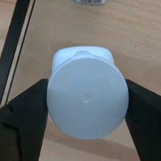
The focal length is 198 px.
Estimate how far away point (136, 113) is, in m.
0.086
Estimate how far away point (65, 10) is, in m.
0.194
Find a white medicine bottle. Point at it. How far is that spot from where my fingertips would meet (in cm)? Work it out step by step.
Where the fingertips would meet: at (87, 86), depth ≈ 10.9 cm
White medicine bottle: at (86, 96), depth ≈ 9.5 cm
Forward = object depth − fingertip depth = 9.5 − 10.9 = -1.4 cm
Right of the fingertips ≈ -0.1 cm
Down from the fingertips ≈ 0.2 cm
Straight-line distance = √(forward² + right² + down²) = √((-1.4)² + (-0.1)² + 0.2²) = 1.4 cm
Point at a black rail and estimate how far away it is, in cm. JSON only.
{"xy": [17, 21], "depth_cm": 16.6}
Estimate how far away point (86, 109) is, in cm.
9.5
